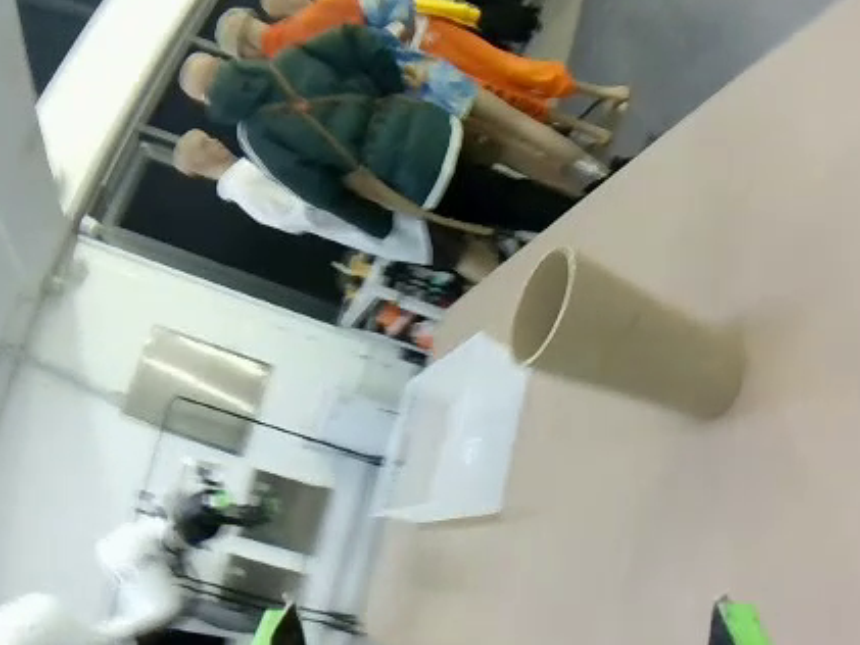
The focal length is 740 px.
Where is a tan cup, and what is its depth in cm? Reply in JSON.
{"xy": [587, 325], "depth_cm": 46.5}
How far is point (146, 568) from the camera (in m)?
1.142
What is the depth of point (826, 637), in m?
0.380
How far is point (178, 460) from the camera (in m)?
4.024
